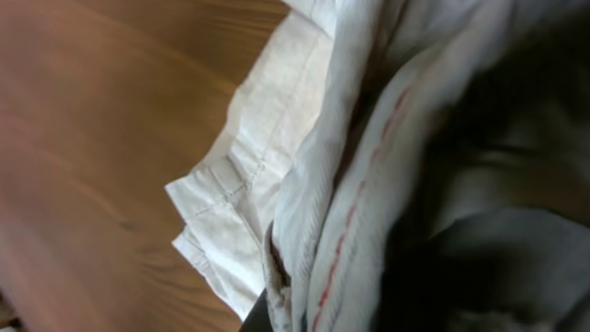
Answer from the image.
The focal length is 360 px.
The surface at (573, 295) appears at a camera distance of 15.1 cm.
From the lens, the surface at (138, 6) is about 30.3 cm away.
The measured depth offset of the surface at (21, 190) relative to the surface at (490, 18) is 30.4 cm.
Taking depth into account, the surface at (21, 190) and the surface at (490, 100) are 52.8 cm apart.
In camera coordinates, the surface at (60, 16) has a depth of 37.3 cm.
